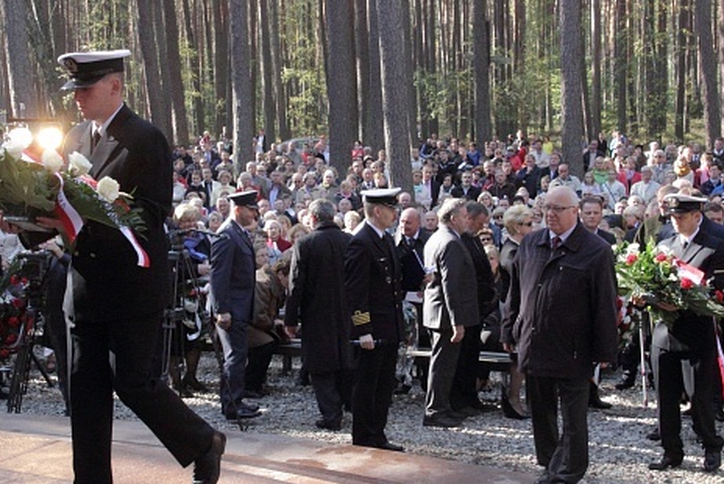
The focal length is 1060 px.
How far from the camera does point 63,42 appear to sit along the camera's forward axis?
144ft

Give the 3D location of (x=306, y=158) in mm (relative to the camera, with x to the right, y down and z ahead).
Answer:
(-1727, -2600, 32896)

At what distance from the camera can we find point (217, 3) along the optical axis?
41.2 meters

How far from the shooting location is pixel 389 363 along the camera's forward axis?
28.1 feet

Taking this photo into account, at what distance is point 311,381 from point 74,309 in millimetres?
6156

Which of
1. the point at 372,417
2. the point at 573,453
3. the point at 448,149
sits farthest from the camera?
the point at 448,149

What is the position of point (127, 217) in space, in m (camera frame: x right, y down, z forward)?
(-0.99, -0.10, 4.42)

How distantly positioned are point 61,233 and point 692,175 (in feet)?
54.4

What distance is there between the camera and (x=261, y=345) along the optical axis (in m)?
11.3

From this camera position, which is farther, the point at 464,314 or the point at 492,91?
the point at 492,91

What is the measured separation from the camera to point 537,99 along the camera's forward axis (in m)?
50.9

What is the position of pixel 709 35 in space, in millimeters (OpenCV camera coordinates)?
(9566, -5696, 29490)

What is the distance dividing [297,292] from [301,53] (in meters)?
47.2

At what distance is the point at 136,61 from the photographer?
2324 inches

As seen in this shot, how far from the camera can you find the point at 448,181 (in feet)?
82.7

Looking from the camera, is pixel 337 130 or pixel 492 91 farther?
pixel 492 91

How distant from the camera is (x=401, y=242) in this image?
11229 millimetres

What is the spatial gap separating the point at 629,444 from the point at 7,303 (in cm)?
628

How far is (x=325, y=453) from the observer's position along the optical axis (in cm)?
738

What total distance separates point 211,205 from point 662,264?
16.0 metres

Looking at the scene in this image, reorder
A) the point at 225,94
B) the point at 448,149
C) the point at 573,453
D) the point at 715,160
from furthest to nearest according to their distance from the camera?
the point at 225,94
the point at 448,149
the point at 715,160
the point at 573,453

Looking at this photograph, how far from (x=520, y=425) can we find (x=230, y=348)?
2.78 metres

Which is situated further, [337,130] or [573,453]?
[337,130]
